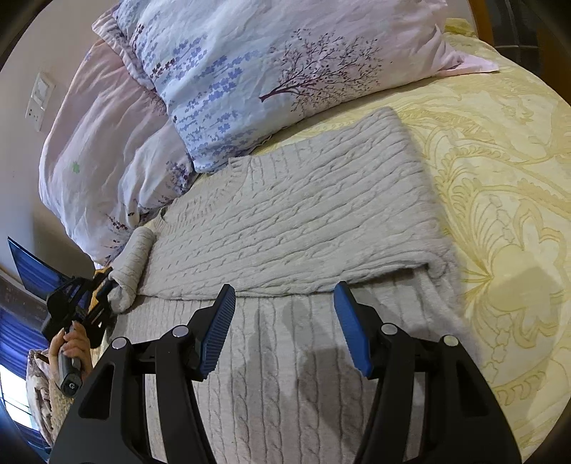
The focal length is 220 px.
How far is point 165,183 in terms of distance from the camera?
1.035 ft

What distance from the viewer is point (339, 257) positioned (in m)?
0.13

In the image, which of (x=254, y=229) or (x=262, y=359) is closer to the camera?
(x=262, y=359)

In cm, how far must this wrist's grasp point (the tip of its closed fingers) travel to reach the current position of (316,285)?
2.0

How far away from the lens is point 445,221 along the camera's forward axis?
0.12 m

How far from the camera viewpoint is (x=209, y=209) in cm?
25.7

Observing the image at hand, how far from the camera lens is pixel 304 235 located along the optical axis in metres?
0.16

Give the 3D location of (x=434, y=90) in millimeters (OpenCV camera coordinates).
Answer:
(168, -159, 165)

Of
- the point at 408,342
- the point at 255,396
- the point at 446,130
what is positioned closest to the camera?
the point at 408,342

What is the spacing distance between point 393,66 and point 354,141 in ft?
0.39

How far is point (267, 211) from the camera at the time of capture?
0.645 feet

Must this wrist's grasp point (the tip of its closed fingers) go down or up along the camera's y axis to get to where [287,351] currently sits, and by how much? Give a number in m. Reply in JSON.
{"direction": "down", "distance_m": 0.040}

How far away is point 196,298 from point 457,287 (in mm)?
209

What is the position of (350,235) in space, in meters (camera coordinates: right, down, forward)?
(0.042, 0.002, 0.137)

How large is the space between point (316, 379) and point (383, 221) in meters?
0.10

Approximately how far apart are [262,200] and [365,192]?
102 mm

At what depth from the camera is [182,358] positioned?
6.2 cm

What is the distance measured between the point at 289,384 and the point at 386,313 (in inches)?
2.89

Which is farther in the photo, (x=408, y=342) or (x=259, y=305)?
(x=259, y=305)

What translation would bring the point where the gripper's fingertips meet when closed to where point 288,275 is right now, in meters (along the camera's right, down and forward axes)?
(0.002, -0.006, 0.021)

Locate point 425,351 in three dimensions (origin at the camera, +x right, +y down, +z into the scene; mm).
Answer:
(53, 45, 61)

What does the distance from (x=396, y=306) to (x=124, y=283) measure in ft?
1.08

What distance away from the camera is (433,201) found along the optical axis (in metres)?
0.10

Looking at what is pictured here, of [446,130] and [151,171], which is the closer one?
[446,130]

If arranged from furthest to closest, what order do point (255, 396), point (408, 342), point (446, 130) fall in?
point (446, 130) > point (255, 396) > point (408, 342)

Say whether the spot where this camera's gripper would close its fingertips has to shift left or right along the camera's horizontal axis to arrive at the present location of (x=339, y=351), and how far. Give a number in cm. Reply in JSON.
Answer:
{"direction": "right", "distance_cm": 3.0}

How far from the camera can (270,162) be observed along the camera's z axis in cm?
22.9
